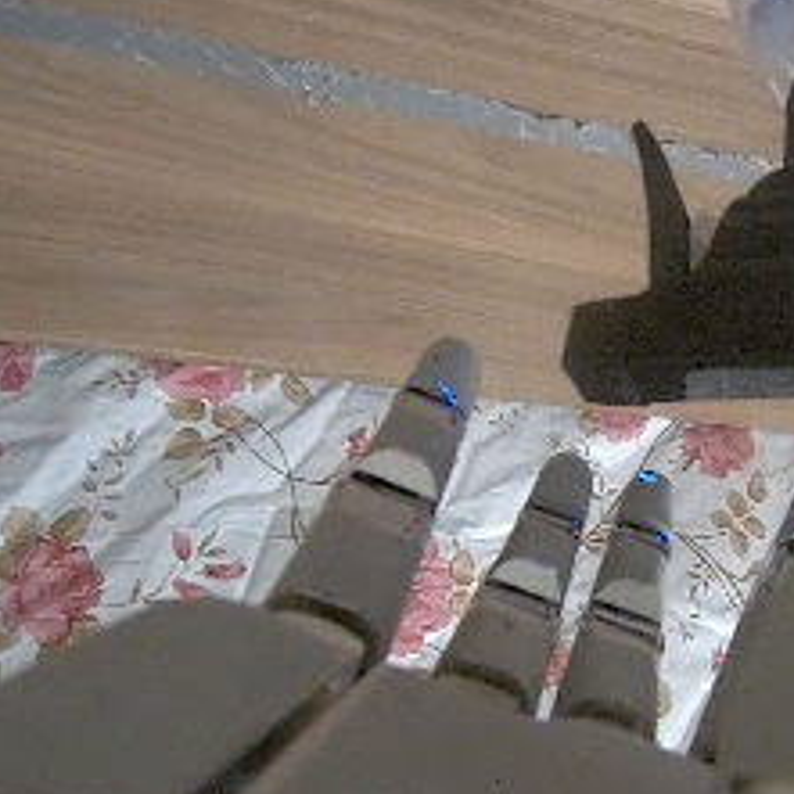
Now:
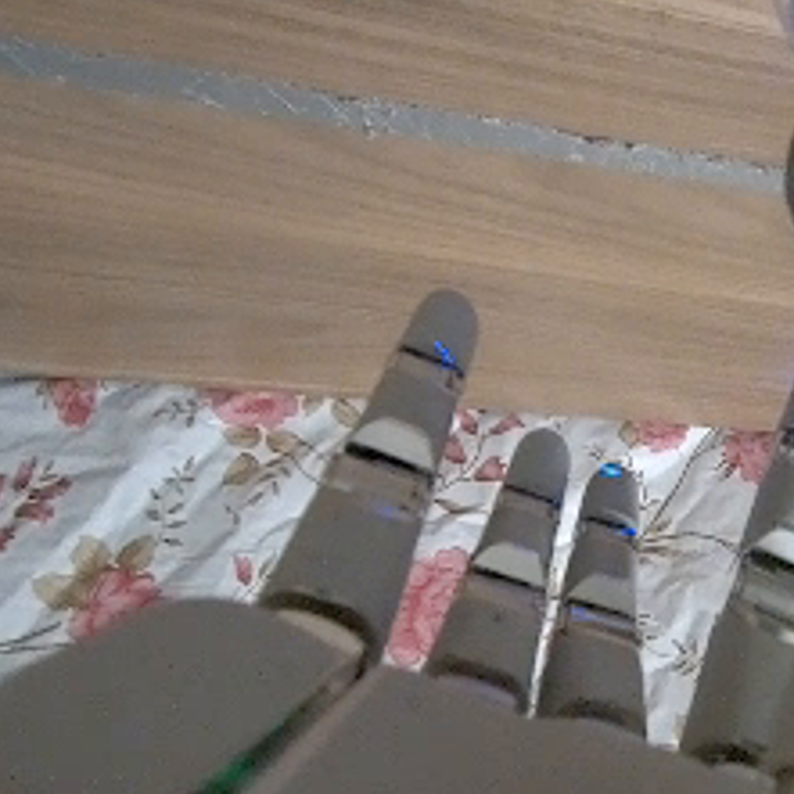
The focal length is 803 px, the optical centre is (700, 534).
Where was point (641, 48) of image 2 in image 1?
[588, 23]
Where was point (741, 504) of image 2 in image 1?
[703, 497]
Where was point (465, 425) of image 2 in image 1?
hidden
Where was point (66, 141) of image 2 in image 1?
out of view
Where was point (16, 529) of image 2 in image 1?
out of view
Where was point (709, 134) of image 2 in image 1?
[660, 116]
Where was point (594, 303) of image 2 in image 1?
[548, 286]
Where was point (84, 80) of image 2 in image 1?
[9, 29]
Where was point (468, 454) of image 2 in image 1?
hidden
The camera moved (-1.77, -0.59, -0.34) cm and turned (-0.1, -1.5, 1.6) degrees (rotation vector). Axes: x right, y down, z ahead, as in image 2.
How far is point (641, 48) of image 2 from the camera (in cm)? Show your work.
In image 1: (588, 23)
Lens distortion: small, but non-square pixels can throw off triangulation
Depth ≈ 32.5 cm
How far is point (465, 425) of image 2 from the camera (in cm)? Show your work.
In image 1: hidden, so can't triangulate
Depth ≈ 59.0 cm
